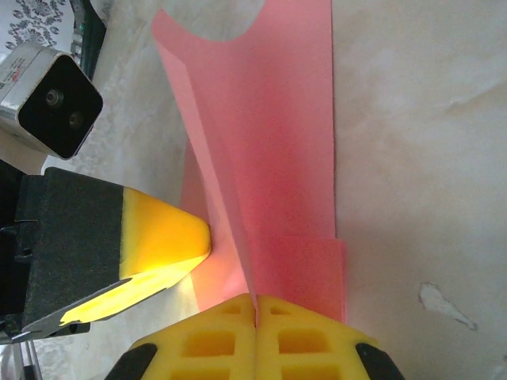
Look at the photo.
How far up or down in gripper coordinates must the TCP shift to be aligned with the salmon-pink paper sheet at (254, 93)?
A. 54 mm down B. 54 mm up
B. 54 mm up

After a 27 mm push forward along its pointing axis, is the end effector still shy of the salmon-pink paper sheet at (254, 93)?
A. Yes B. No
A. Yes

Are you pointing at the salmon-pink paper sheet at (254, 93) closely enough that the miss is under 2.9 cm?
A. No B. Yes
A. No

